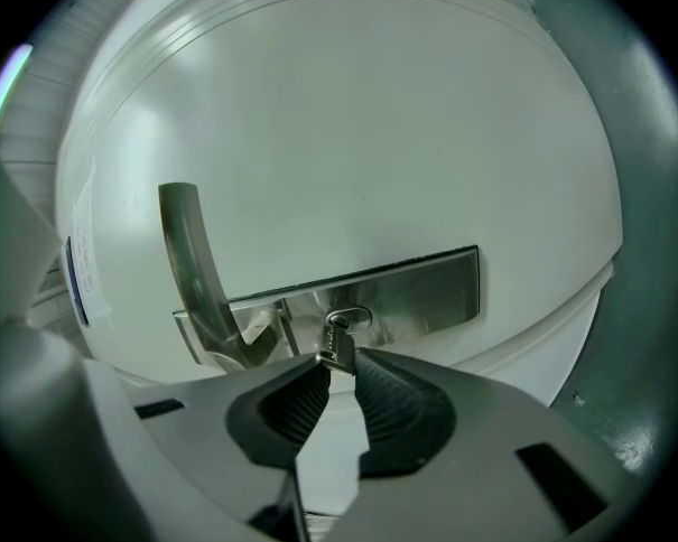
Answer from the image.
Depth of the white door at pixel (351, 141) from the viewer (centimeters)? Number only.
12.5
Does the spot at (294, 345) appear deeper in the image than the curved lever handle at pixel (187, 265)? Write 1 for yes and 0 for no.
1
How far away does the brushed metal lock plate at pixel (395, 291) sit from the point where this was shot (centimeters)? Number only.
15.0
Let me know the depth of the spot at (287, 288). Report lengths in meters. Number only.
0.156
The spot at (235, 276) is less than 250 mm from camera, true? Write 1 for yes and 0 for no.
1
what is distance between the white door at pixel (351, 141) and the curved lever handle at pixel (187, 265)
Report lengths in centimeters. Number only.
15.5
